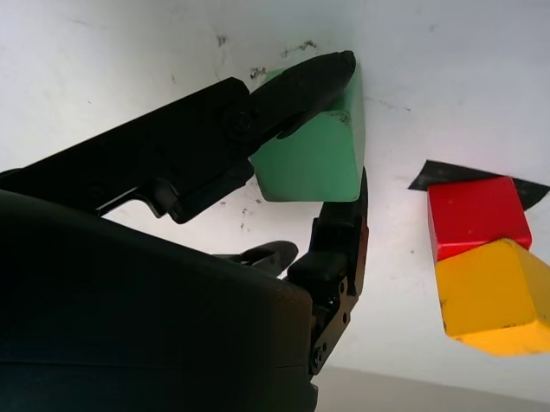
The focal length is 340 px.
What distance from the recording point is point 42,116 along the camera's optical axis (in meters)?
0.227

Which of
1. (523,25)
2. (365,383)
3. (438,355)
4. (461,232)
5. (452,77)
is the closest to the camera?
(523,25)

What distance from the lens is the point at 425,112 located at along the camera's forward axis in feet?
0.602

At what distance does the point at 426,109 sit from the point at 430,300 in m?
0.275

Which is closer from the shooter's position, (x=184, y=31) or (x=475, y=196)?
(x=184, y=31)

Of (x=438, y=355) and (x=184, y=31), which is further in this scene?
(x=438, y=355)

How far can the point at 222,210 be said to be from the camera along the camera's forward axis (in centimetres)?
28.8

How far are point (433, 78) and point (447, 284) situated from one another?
117mm

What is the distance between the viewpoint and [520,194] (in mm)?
223

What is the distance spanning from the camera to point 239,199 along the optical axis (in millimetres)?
272

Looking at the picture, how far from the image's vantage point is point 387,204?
252 millimetres

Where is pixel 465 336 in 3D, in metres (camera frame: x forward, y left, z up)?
(0.179, -0.102, -0.070)

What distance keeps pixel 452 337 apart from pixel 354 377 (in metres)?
0.705

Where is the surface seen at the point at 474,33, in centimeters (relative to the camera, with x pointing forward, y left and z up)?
(14.7, -8.8, 7.6)

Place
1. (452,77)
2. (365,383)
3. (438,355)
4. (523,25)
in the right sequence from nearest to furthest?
(523,25)
(452,77)
(438,355)
(365,383)

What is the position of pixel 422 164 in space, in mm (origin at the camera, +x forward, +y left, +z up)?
(214, -94, 27)

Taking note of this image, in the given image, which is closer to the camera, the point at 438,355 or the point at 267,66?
the point at 267,66

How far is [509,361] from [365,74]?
22.73 inches

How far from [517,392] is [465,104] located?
800 millimetres

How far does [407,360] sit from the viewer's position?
0.611 meters

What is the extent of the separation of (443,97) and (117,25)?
16.9 cm

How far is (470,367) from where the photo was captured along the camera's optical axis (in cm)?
58.9

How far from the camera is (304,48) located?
164 millimetres
